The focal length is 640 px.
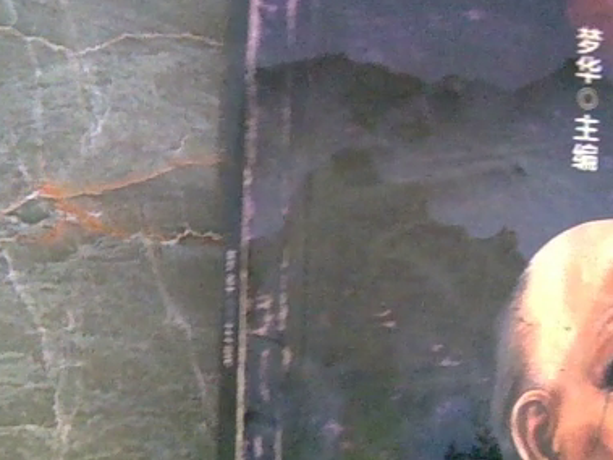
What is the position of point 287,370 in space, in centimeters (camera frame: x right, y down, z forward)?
(-0.3, 2.0, 8.9)

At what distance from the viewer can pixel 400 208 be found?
92mm

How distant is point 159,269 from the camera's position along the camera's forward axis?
0.308ft

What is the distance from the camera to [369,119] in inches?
3.59

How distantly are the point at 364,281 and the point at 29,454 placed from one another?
53 mm

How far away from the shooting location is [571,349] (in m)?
0.094

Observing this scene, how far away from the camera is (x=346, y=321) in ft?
0.296

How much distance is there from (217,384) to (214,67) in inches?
1.87

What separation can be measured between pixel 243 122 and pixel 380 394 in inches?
1.72

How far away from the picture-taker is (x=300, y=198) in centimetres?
9.0

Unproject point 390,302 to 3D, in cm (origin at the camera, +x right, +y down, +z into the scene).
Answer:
(1.2, 1.0, 9.1)

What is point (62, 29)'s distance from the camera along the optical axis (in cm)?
9.2

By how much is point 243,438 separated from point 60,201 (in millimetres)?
42

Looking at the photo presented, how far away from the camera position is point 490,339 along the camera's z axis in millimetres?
93

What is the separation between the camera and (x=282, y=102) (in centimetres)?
9.0

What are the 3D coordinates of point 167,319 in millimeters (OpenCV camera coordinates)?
(-20, 13, 94)
